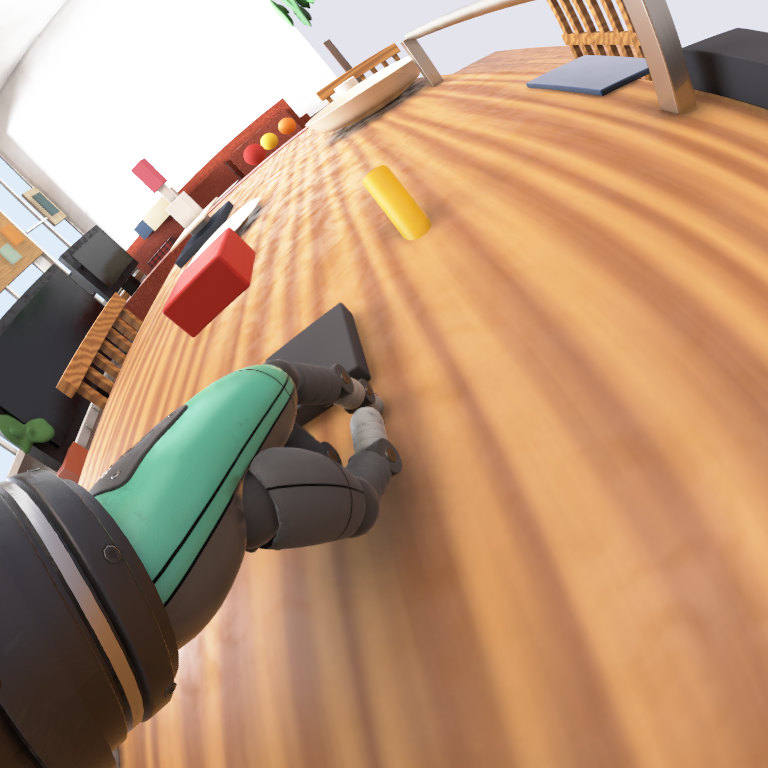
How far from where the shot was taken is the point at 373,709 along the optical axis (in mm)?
125

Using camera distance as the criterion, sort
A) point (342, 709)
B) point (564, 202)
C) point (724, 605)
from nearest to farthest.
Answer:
point (724, 605), point (342, 709), point (564, 202)

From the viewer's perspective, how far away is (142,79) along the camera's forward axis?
3.058 m

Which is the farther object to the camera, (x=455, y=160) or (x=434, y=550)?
(x=455, y=160)

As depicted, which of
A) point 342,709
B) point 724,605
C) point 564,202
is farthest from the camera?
point 564,202

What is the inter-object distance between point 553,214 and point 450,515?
204 millimetres

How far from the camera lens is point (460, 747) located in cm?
9.9

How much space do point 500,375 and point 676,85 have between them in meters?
0.302

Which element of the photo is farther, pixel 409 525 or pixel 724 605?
pixel 409 525

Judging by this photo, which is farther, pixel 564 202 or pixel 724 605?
pixel 564 202

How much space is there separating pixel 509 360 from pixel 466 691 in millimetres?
151

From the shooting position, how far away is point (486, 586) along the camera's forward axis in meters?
0.135

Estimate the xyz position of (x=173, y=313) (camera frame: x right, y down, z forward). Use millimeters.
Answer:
(-118, -40, 199)

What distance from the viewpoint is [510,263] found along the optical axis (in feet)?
0.758

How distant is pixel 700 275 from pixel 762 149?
15.2cm

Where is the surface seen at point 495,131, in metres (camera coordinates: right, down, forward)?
(0.124, -0.282, 0.368)

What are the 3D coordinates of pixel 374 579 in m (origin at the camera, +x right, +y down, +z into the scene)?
(-0.004, 0.088, 0.164)

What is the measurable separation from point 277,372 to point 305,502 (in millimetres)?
50

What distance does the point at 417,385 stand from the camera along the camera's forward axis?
0.219 m

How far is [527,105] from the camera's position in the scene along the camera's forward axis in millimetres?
371

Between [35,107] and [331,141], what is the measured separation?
214.23 inches

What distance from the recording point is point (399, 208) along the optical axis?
0.312 m

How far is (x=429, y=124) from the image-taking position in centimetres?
51.3
